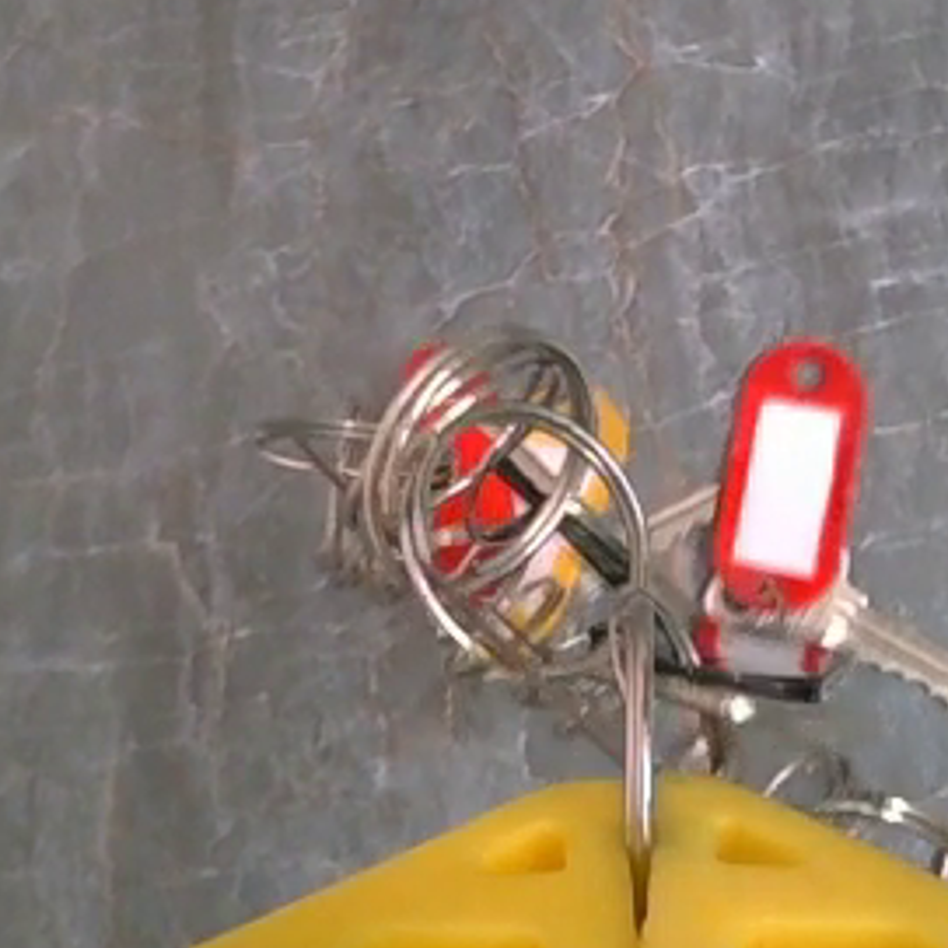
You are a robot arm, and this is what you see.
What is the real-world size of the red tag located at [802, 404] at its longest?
about 4.7 cm
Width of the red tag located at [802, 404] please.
about 2.3 cm
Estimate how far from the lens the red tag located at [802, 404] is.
about 24.3 cm
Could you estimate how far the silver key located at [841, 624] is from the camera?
about 23.8 cm
